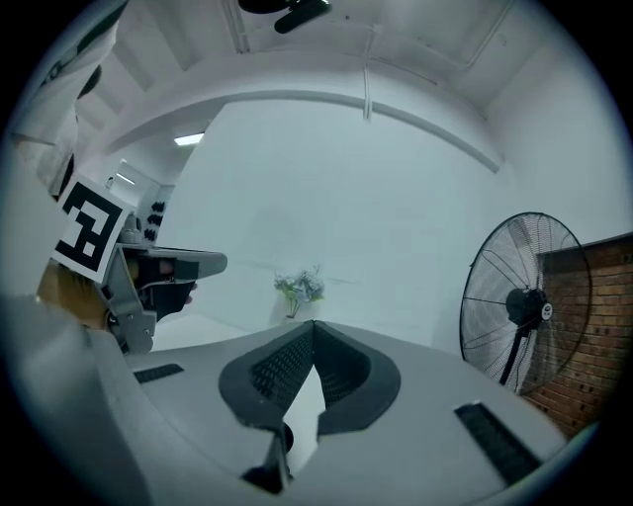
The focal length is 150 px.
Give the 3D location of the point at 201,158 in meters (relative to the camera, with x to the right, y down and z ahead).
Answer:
(-0.701, -0.549, 0.701)

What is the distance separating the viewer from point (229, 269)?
58.3 cm

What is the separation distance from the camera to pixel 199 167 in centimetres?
68.8

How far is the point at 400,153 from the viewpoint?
70.2cm

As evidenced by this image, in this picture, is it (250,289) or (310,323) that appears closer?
(310,323)

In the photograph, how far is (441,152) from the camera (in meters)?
0.72

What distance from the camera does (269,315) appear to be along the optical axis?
548mm

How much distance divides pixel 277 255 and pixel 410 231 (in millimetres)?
602

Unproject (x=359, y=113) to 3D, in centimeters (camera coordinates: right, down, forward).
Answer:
(28.6, -88.7, 76.2)

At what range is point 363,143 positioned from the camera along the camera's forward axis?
0.71 meters

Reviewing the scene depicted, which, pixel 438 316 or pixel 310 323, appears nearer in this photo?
pixel 310 323

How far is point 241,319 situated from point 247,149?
85.8 cm

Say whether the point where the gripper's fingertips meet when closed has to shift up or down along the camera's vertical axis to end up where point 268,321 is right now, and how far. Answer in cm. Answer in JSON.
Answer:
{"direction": "down", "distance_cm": 23.8}

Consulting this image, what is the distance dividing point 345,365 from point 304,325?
0.04m

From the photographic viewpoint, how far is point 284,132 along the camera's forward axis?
720 mm

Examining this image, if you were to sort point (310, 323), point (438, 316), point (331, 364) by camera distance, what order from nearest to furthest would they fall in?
point (331, 364)
point (310, 323)
point (438, 316)

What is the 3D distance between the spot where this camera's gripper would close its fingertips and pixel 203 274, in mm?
126

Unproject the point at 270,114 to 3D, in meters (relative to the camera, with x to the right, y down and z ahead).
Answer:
(-0.295, -0.874, 0.758)

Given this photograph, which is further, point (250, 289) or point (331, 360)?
point (250, 289)

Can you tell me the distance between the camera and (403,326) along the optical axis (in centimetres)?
54.0

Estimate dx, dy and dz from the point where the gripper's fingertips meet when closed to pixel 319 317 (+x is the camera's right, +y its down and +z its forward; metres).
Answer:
(0.023, 0.216, 0.442)

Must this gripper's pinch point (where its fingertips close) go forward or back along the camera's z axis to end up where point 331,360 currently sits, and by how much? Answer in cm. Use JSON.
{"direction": "back", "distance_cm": 2.6}

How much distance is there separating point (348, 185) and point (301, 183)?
8.66 inches

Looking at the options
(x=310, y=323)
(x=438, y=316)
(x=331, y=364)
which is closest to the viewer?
(x=331, y=364)

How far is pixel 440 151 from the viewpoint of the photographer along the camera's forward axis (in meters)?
0.72

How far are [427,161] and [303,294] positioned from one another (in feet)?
3.29

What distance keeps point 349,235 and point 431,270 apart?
42.3 centimetres
